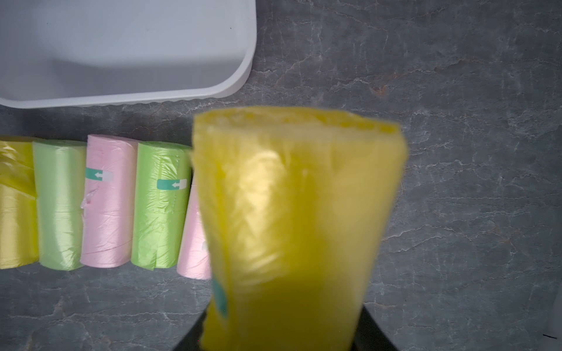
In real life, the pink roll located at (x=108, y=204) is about five inches long.
